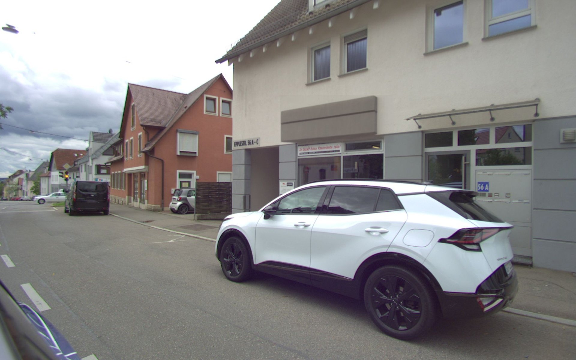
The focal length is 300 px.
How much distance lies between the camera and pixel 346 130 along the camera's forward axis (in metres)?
8.15

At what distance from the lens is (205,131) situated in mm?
21769

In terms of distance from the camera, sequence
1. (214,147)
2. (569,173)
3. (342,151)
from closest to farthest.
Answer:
(569,173) < (342,151) < (214,147)

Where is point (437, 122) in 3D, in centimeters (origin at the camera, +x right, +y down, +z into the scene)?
(347, -124, 676)

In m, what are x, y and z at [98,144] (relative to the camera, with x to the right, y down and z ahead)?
(-28.66, -5.25, 46.41)

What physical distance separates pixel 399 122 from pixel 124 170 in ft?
82.8

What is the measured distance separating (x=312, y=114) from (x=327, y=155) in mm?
1299

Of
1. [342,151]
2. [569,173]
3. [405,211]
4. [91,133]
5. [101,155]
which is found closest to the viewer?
[405,211]

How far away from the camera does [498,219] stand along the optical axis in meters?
2.87

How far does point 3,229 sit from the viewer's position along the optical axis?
1085cm

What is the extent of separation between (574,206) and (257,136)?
328 inches

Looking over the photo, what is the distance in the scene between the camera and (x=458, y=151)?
6.61 m

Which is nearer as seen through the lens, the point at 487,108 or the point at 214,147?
the point at 487,108

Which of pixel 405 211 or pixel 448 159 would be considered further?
pixel 448 159

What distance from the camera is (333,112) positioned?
8.49 metres

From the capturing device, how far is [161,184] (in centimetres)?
1992

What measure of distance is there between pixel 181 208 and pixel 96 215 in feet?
16.7

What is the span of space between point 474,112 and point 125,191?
27.9 meters

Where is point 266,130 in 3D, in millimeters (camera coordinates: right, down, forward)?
(-603, -1629, 10378)

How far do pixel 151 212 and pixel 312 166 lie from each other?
39.7 ft

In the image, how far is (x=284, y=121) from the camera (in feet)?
32.1

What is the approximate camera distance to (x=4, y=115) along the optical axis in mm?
15121

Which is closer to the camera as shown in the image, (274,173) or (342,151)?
(342,151)
